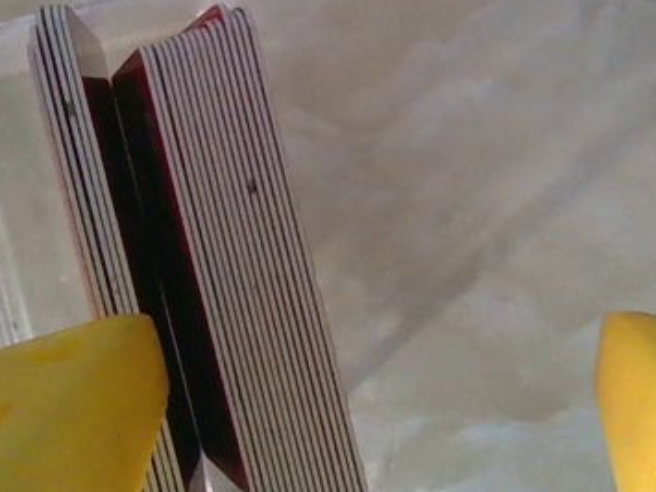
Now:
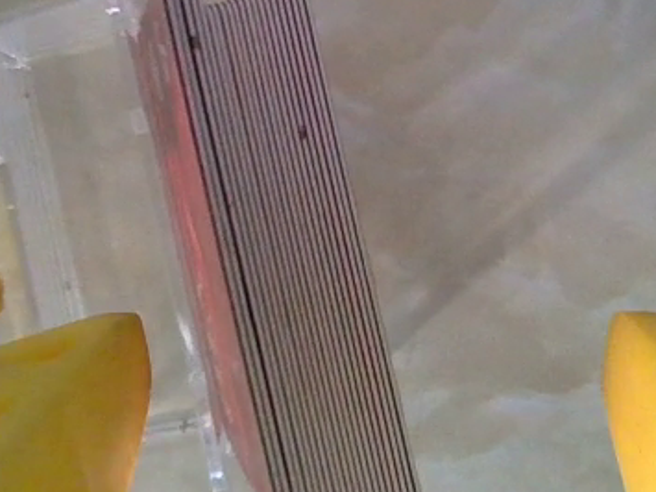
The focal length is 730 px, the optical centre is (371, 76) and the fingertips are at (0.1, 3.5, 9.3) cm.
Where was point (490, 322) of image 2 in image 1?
[463, 350]
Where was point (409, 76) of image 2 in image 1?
[376, 94]
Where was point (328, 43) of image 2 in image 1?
[289, 60]
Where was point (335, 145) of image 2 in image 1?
[285, 186]
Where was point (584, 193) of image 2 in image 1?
[561, 215]
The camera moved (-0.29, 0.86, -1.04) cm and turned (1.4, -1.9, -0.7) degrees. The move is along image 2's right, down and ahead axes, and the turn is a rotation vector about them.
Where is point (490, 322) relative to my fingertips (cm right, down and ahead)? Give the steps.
Same point in image 1: (463, 350)
Lens distortion: small
With the camera's turn undone = (463, 350) rotated by (-1.4, 1.9, 0.7) degrees = (485, 373)
Shift in y = 373 − 322 = 51 px
Pixels from centre = 373 − 76 = 297 px
Depth = (focal length × move down − pixels from centre × move ahead) / shift = (730 × 0.86 − 297 × (-1.04)) / 51 = (627.8 − (-308.88)) / 51 = 936.68 / 51 = 18.4 cm
Right of the camera = (x − centre x) × depth / focal length = (490 − 371) × 18.4 / 730 = 3.0 cm
Down from the camera = (y − centre y) × depth / focal length = (322 − 76) × 18.4 / 730 = 6.2 cm
From the fingertips = (right, down, depth) − fingertips = (3.0, 6.2, 18.4) − (0.1, 3.5, 9.3) = (2.9, 2.7, 9.1) cm
Would the fingertips close on that exact spot? no
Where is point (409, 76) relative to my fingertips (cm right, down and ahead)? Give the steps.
Same point in image 1: (376, 94)
Lens distortion: small
With the camera's turn undone = (376, 94) rotated by (-1.4, 1.9, 0.7) degrees = (400, 112)
Shift in y = 112 − 76 = 36 px
Pixels from centre = 112 − 76 = 36 px
Depth = (focal length × move down − pixels from centre × move ahead) / shift = (730 × 0.86 − 36 × (-1.04)) / 36 = (627.8 − (-37.44)) / 36 = 665.24 / 36 = 18.5 cm
Right of the camera = (x − centre x) × depth / focal length = (409 − 371) × 18.5 / 730 = 1.0 cm
Down from the camera = (y − centre y) × depth / focal length = (76 − 76) × 18.5 / 730 = 0.0 cm
From the fingertips = (right, down, depth) − fingertips = (1.0, 0.0, 18.5) − (0.1, 3.5, 9.3) = (0.9, -3.5, 9.2) cm
Would the fingertips close on that exact spot? no
